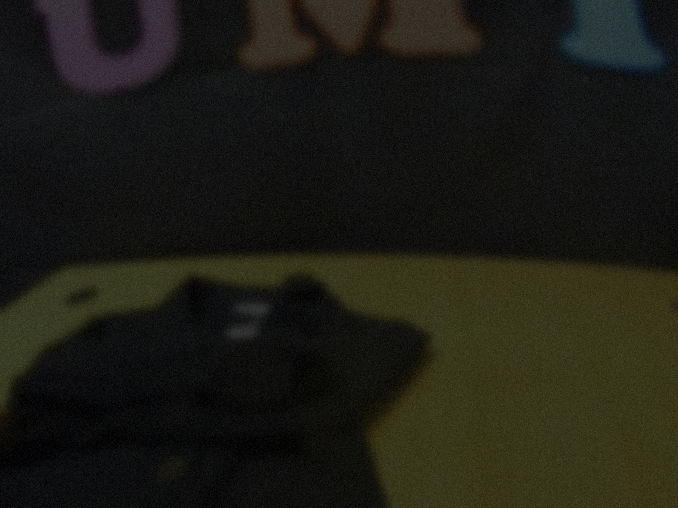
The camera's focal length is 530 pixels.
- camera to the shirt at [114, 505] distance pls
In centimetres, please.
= 25.1
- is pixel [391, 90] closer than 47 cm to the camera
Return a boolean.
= false
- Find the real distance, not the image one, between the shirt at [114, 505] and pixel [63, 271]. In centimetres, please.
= 71.6
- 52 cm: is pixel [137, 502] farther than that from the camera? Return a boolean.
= false
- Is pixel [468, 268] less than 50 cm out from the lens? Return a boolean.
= false
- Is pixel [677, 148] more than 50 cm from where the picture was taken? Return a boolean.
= true
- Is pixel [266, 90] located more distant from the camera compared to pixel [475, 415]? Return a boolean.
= true
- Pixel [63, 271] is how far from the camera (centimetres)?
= 85.7
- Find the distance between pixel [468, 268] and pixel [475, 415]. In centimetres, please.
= 38.6
